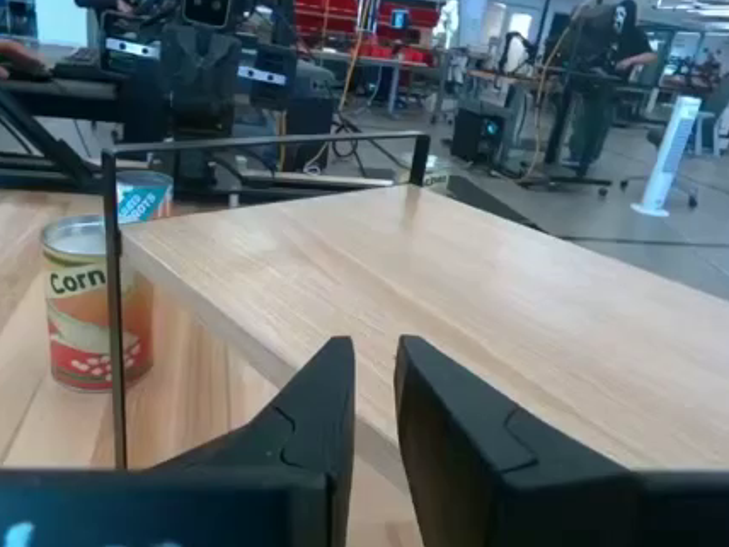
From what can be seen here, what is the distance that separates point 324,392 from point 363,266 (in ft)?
0.464

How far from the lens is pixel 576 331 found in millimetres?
200

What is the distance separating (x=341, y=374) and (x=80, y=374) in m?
0.316

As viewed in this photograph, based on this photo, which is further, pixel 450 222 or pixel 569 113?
pixel 569 113

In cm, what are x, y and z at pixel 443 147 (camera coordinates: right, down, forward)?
(80.4, -130.4, 578.9)

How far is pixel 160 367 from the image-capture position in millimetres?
383

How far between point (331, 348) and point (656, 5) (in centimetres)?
600.3

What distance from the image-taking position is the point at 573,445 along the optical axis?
0.216ft

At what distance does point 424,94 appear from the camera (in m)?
5.417

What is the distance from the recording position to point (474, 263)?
9.41 inches

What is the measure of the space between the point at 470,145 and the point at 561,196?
3.475ft

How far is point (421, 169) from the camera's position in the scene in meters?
0.360

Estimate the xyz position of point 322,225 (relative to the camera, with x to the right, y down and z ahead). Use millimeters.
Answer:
(-20, -22, 252)

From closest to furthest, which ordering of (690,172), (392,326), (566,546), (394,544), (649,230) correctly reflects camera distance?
(566,546) → (392,326) → (394,544) → (649,230) → (690,172)

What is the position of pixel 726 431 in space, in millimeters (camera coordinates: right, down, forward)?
(100, 44, 161)

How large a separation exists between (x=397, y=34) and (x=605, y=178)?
8.072 feet

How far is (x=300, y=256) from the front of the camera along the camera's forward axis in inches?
8.58

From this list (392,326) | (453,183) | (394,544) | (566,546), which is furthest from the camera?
(453,183)

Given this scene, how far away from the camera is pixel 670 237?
4.497 m

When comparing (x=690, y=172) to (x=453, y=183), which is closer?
(x=453, y=183)

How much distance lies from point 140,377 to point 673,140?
566.3cm

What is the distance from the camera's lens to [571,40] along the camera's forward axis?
5049 mm

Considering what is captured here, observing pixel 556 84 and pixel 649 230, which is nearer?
pixel 649 230
